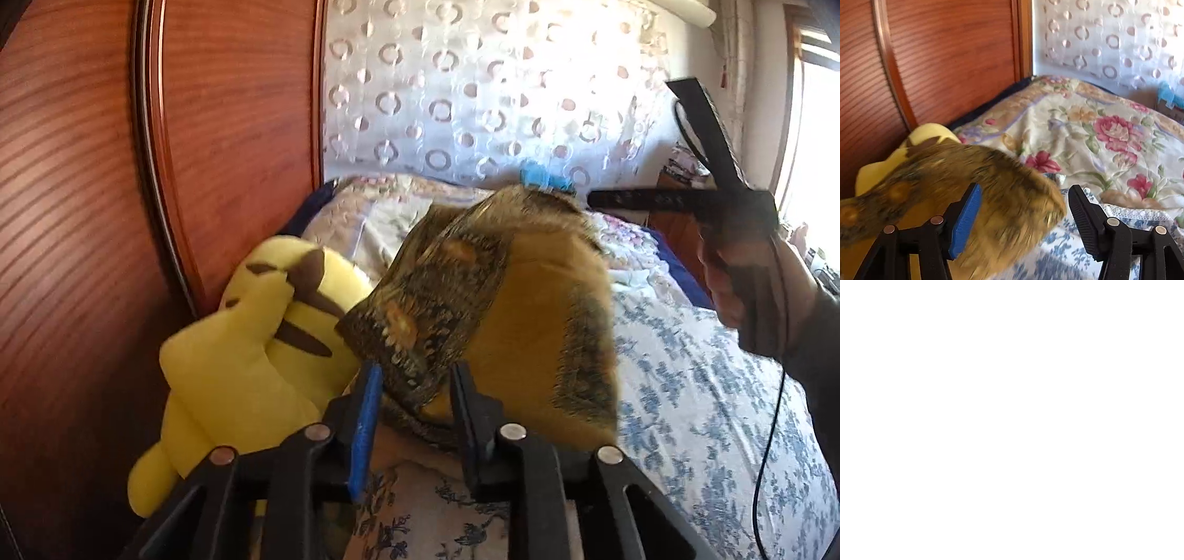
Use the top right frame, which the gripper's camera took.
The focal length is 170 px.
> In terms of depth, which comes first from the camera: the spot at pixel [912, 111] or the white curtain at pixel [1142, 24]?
spot at pixel [912, 111]
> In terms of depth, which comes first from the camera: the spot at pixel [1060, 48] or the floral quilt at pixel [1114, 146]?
floral quilt at pixel [1114, 146]
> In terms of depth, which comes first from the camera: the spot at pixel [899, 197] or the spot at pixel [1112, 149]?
spot at pixel [899, 197]
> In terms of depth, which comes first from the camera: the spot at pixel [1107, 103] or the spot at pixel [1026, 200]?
spot at pixel [1026, 200]
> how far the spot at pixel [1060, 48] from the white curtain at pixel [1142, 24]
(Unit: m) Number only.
0.89
